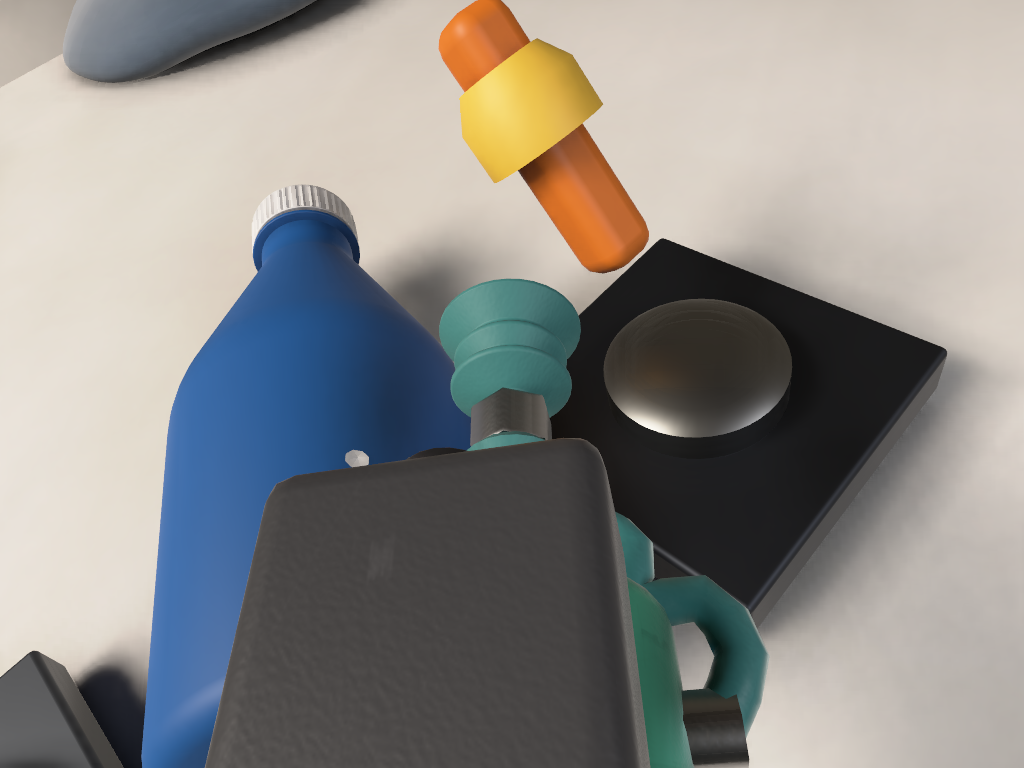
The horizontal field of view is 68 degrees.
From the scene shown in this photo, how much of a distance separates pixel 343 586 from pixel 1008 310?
0.842 feet

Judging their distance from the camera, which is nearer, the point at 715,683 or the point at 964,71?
the point at 715,683

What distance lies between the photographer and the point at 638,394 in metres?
0.210

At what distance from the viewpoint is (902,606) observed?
7.66 inches

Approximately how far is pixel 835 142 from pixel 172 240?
1.025 ft

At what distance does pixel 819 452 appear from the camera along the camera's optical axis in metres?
0.202

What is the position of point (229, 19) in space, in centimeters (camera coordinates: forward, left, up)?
(49.0, 18.1, 23.3)

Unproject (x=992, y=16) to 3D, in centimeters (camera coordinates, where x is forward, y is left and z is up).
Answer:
(35.4, -22.3, 17.0)

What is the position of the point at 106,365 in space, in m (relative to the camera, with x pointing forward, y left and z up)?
(0.328, 0.174, 0.008)

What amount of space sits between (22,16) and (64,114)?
0.832 meters

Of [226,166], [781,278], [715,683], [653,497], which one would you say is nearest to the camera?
[715,683]

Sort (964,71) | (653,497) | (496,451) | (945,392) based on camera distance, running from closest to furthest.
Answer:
(496,451)
(653,497)
(945,392)
(964,71)

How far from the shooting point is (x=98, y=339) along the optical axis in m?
0.342

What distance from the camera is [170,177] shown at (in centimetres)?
42.4

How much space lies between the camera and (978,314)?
0.813ft

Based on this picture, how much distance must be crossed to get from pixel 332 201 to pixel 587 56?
20.1cm

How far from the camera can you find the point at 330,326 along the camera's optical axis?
190 millimetres

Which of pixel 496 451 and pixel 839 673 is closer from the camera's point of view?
pixel 496 451

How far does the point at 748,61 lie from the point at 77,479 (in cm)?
35.1

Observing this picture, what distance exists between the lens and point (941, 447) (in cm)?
22.1

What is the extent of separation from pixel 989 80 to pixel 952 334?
0.151 meters

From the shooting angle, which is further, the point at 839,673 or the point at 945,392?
the point at 945,392

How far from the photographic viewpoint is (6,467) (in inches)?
11.82
